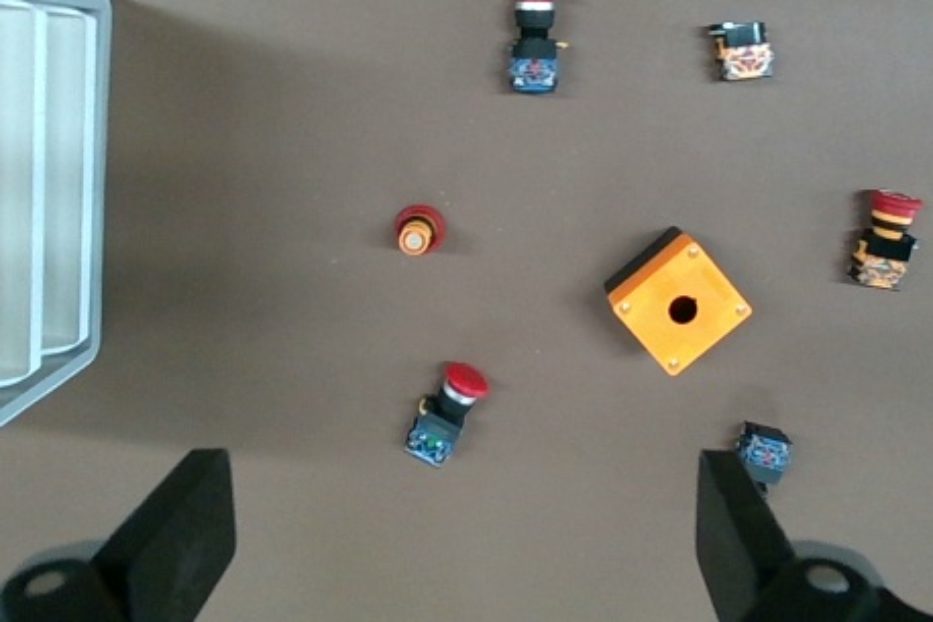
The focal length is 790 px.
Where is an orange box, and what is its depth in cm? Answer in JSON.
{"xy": [673, 294], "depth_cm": 57.6}
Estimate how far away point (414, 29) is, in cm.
59.7
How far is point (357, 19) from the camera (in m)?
0.594
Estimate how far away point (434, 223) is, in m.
0.609
